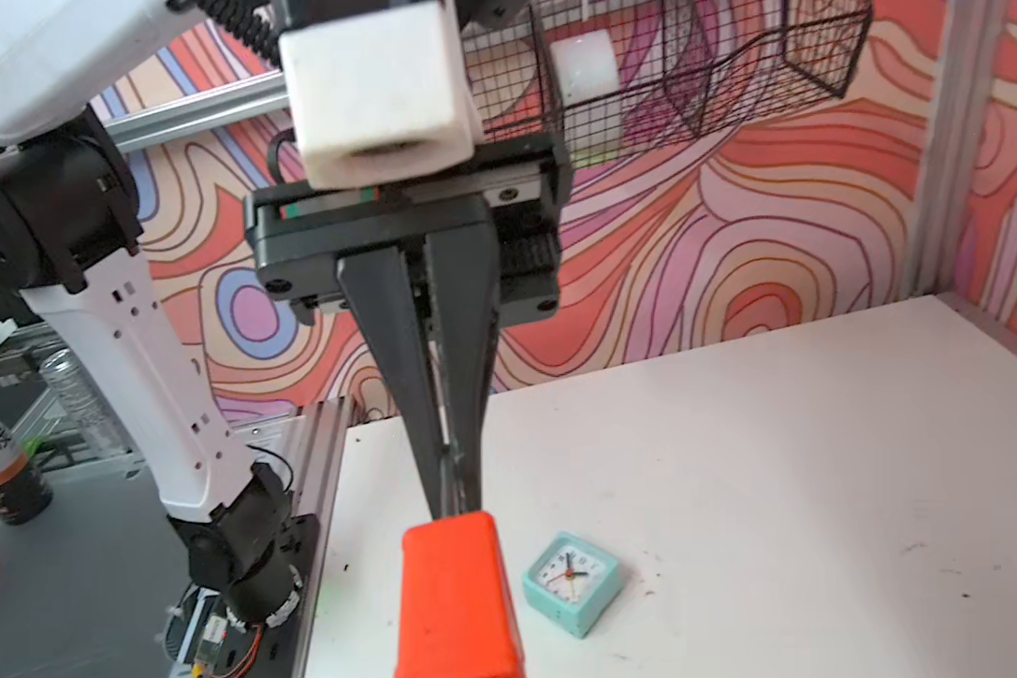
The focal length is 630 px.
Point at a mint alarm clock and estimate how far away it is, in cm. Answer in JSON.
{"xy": [577, 580], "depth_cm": 50.5}
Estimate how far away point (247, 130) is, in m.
0.679
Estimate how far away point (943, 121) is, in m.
0.671
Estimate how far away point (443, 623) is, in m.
0.108
